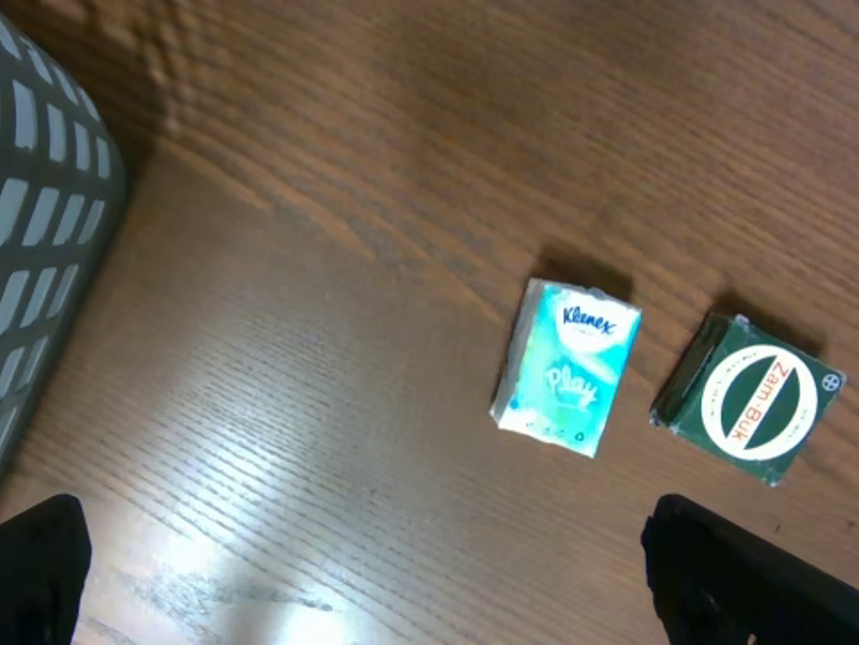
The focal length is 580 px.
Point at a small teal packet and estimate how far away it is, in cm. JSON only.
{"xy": [577, 328], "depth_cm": 27.4}
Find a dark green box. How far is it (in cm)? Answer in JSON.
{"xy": [747, 395], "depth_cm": 27.7}
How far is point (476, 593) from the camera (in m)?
0.32
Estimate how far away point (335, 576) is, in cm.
32.2
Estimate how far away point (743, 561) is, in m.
0.07
